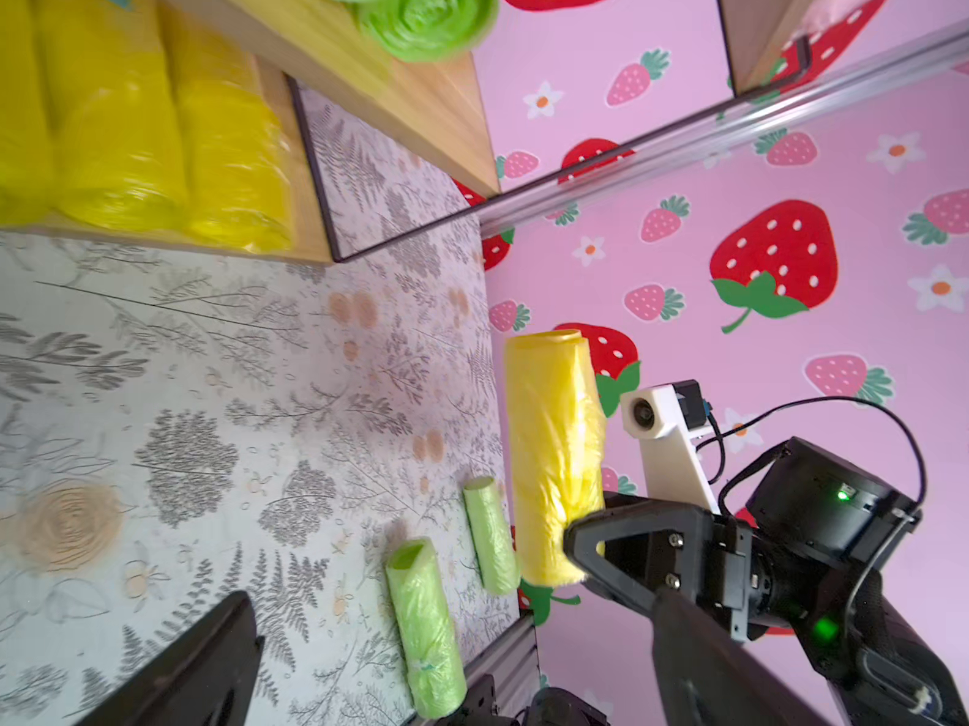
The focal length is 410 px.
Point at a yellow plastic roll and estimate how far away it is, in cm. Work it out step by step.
Position in the image: (551, 396)
Edges: (550, 332), (568, 583)
Apparent size = sqrt((568 - 550)**2 + (583 - 332)**2) = 252 px
Real size ~ 12.8 cm
Distance from the camera = focal length * real size / apparent size = 410 * 12.8 / 252 = 20.8 cm
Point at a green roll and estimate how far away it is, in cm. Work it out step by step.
Position in the image: (437, 684)
Edges: (400, 634), (452, 623)
Apparent size = sqrt((452 - 400)**2 + (634 - 623)**2) = 53 px
Real size ~ 4.6 cm
Distance from the camera = focal length * real size / apparent size = 410 * 4.6 / 53 = 35.6 cm
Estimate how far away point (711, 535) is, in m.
0.234
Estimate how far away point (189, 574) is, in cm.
23.2
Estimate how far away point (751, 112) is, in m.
0.680
